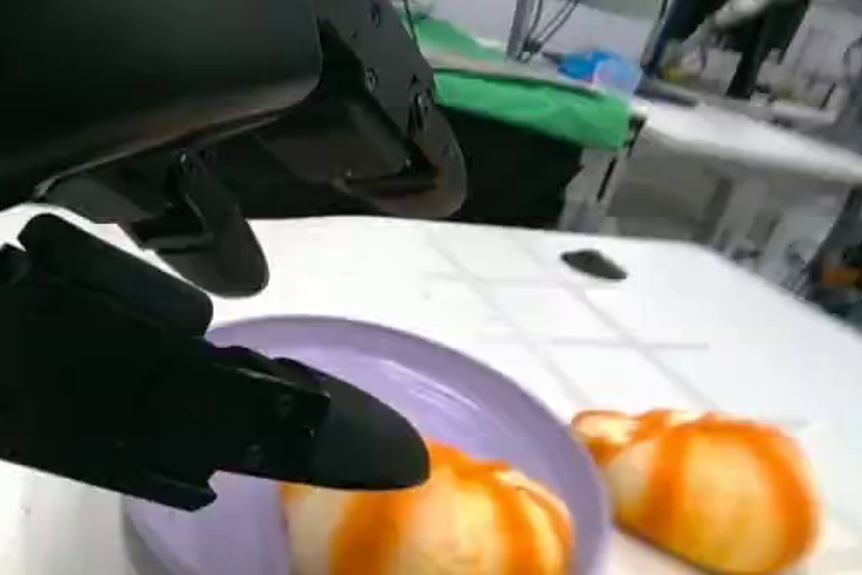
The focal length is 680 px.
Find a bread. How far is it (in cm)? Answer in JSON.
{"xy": [455, 556], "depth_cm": 20.7}
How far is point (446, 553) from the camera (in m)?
0.21
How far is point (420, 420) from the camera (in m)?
0.33
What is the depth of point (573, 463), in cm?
28.9
